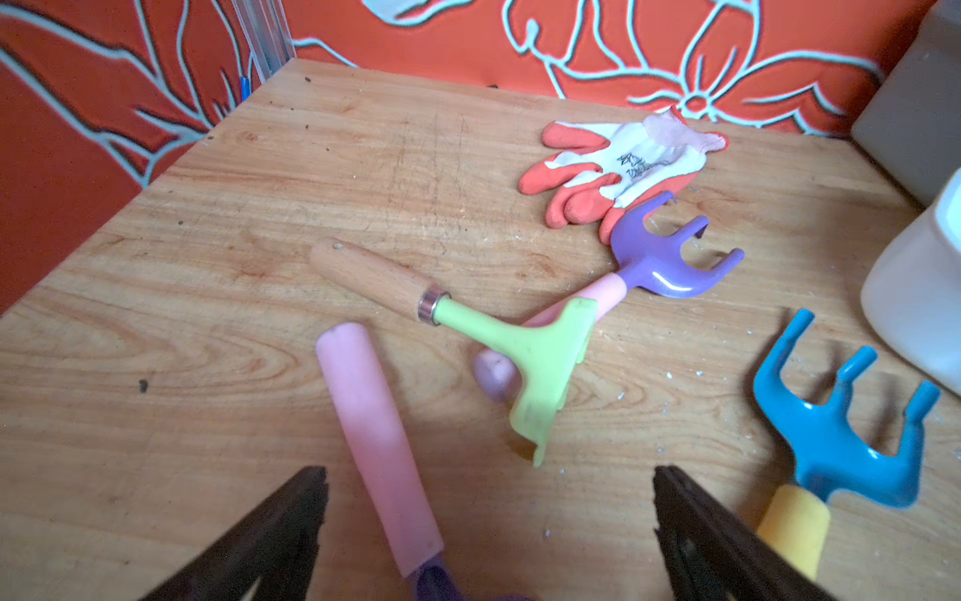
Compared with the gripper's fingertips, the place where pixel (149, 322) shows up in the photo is higher.
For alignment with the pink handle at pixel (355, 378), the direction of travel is left.
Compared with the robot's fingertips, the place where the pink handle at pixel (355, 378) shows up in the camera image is higher.
